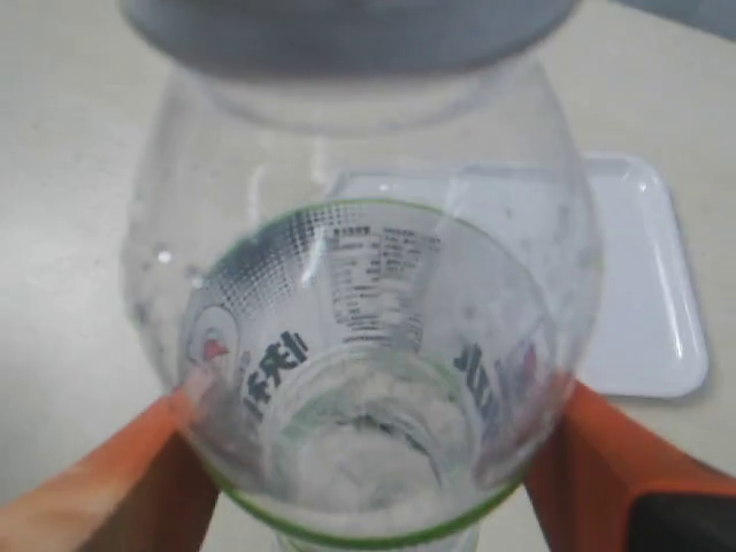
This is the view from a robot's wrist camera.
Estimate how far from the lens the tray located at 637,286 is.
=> Roughly 41.4 cm from the viewpoint.
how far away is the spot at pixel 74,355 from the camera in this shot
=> About 39.7 cm.
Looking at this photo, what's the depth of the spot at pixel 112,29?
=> 58.8 cm or so.
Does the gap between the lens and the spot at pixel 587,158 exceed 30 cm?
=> Yes
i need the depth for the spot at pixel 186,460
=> The depth is 9.5 cm.
